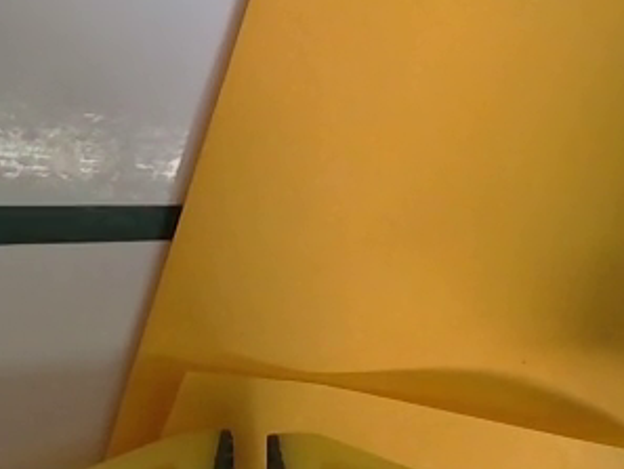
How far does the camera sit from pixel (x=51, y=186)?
About 84 millimeters

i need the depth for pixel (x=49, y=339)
About 87 millimeters

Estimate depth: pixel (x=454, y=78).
About 117 millimeters

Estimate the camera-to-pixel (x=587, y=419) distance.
About 148 millimeters

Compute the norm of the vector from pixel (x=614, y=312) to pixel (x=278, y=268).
About 74 millimeters

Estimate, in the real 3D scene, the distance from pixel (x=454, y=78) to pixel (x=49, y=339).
About 65 millimeters

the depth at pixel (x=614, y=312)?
About 149 millimeters

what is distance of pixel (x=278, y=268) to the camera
About 102 millimeters

